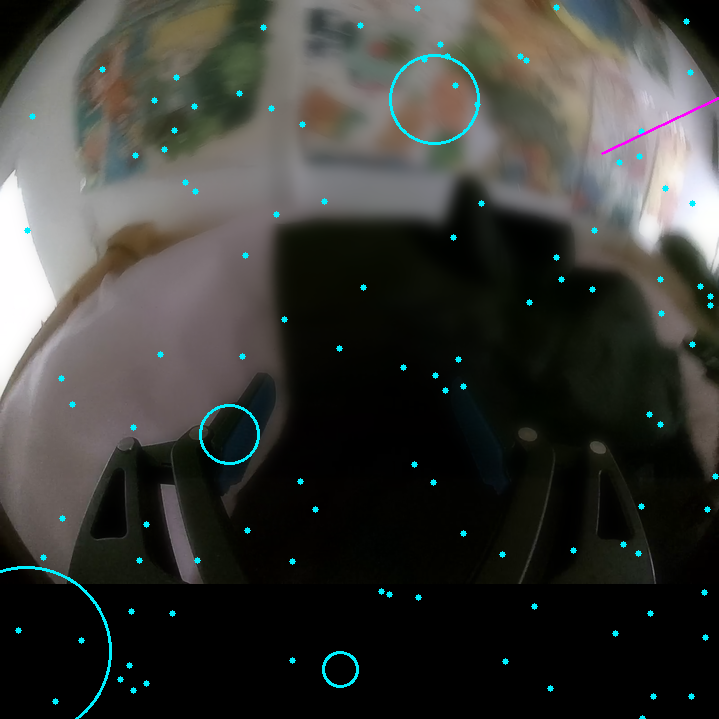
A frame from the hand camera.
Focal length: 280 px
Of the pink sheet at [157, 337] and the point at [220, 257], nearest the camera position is the pink sheet at [157, 337].
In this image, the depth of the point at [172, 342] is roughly 184mm.
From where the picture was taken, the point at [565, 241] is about 301mm away.
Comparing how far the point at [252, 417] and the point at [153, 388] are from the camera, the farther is the point at [153, 388].
